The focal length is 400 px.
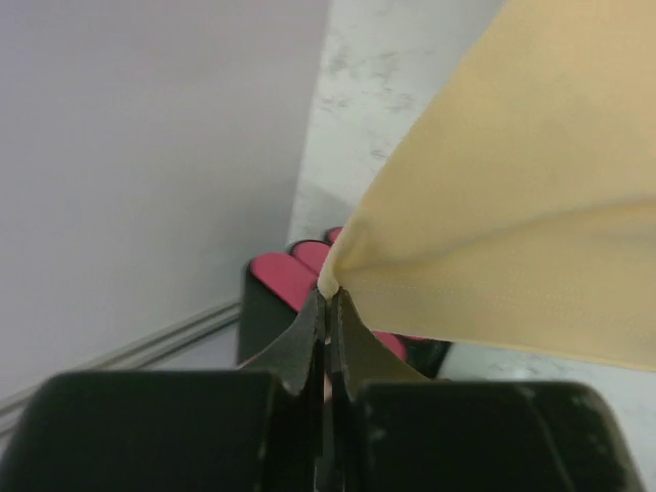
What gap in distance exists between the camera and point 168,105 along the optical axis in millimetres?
376

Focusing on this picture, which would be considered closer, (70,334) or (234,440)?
(234,440)

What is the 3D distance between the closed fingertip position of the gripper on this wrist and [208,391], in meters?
0.117

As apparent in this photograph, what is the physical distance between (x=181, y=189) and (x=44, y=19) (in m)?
0.189

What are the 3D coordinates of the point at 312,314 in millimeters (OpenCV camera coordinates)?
(-6, 19, 117)

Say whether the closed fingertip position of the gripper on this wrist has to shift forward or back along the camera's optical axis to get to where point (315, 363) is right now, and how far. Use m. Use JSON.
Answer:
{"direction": "back", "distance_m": 0.066}

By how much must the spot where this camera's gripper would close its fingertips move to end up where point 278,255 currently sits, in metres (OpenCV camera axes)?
(-0.057, -0.010, 0.276)

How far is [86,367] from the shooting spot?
0.452 meters

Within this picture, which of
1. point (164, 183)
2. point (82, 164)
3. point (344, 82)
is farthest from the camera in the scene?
point (344, 82)

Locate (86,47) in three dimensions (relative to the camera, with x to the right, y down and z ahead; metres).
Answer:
(-0.189, -0.153, 0.303)

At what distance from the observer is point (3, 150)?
29.6 cm

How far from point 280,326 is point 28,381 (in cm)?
27.3

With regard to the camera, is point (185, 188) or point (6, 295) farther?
point (185, 188)

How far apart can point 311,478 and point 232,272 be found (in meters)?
0.520

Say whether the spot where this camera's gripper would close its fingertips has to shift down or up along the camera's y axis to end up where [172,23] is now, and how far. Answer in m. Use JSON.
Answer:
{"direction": "up", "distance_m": 0.212}

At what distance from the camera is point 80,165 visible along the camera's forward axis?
1.125ft

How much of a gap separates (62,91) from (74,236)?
131mm

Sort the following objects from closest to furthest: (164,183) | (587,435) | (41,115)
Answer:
(587,435), (41,115), (164,183)

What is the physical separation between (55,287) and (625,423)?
0.553 meters

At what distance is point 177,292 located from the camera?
51.2 cm

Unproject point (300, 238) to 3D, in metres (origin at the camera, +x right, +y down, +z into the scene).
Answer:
(-0.049, -0.014, 0.605)

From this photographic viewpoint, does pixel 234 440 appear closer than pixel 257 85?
Yes

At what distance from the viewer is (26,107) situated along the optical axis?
29.3 cm

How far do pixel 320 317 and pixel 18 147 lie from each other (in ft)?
1.041

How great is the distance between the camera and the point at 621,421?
1.224 ft

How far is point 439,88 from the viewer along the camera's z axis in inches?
15.74

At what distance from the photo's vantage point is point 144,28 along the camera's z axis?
0.326 m
